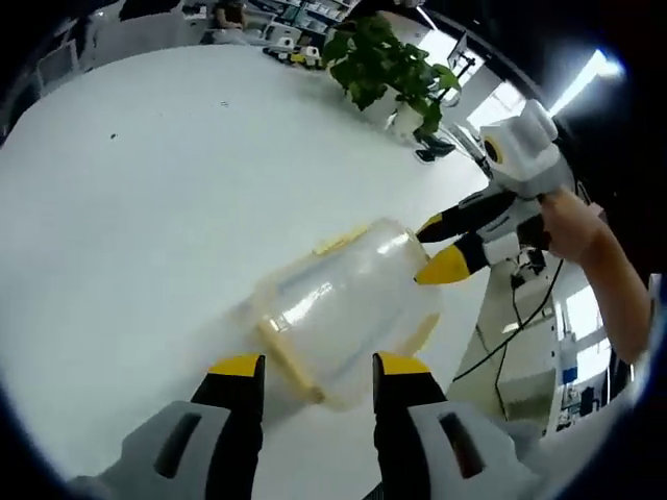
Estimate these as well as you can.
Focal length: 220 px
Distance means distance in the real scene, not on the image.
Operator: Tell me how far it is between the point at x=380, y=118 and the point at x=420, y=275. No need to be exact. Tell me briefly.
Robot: Estimated: 0.51 m.
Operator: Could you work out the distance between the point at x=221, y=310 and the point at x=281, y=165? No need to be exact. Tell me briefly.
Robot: Roughly 0.21 m.
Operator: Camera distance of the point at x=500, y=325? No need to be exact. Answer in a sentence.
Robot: It's 1.93 m away.
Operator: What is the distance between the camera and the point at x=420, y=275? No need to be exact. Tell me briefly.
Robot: 0.18 m, roughly.
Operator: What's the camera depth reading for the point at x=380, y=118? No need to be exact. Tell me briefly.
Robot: Roughly 0.51 m from the viewpoint.
